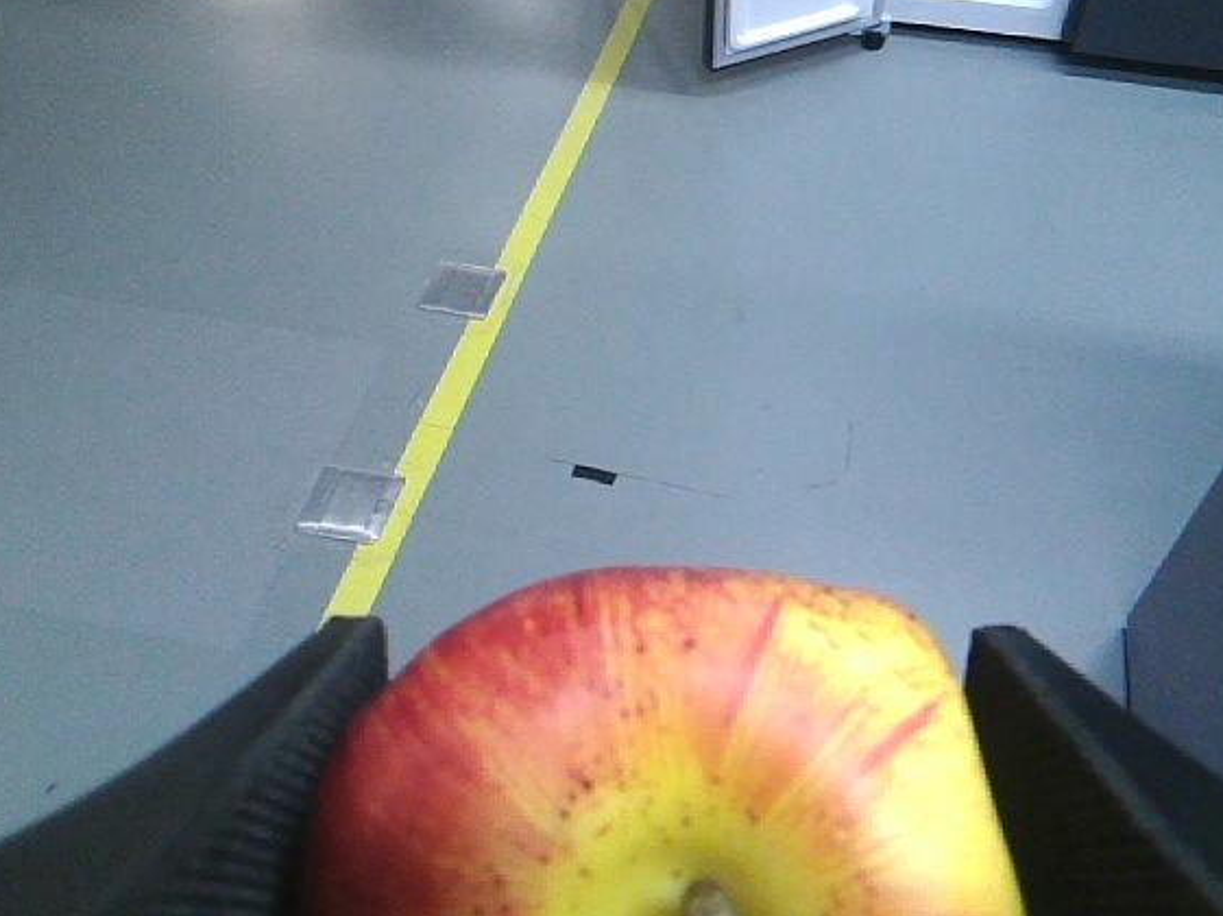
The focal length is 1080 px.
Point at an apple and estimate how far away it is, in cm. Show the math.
Location: (648, 775)
Edges: (323, 777), (984, 777)
Apparent span = 984 − 323 = 661 px
Actual span ≈ 6.1 cm
Distance from the camera = focal length × actual span ÷ apparent span = 1080 × 6.1 ÷ 661 = 10.0 cm
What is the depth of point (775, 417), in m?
1.598
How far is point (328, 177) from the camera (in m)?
1.979
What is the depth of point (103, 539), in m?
1.462
